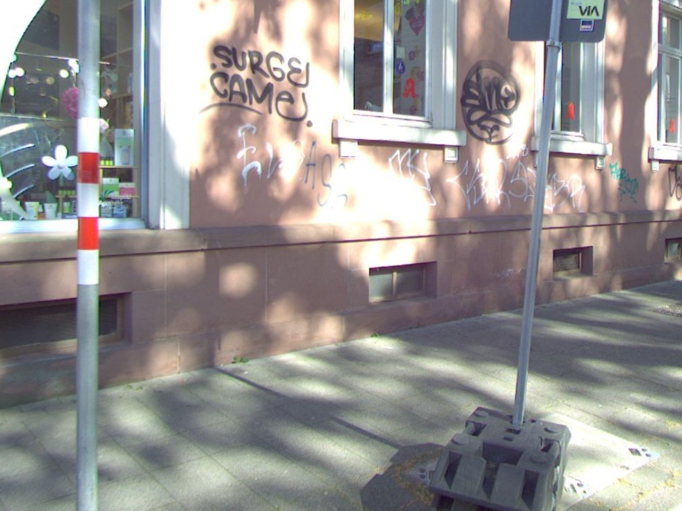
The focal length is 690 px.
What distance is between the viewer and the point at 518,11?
295cm

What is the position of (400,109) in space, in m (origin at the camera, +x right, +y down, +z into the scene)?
(0.58, -1.37, 6.62)

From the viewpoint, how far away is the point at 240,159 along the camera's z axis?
189 inches

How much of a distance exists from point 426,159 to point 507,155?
1119 mm

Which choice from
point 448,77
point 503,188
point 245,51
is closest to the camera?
point 245,51

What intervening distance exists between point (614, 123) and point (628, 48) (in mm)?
915

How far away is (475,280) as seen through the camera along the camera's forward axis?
6.33m

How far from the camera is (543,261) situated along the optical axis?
275 inches

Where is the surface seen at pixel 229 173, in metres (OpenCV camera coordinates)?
(-0.76, -0.54, 4.75)

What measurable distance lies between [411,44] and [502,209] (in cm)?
177

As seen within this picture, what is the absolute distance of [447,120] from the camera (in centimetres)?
607

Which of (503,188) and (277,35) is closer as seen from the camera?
(277,35)

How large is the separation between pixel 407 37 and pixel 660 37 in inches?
155

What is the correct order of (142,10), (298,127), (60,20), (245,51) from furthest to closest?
(60,20)
(298,127)
(245,51)
(142,10)

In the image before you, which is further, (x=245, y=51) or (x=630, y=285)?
(x=630, y=285)

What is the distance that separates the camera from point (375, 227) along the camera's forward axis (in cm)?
547

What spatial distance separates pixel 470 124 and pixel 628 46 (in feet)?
10.2

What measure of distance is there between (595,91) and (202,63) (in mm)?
4934

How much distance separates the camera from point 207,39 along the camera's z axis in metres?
4.54

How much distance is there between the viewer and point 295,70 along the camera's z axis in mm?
4949

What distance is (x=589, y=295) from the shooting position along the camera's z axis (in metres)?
7.25

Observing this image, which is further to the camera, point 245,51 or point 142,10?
point 245,51

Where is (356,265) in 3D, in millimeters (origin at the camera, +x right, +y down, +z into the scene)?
(121, 70, 5425)
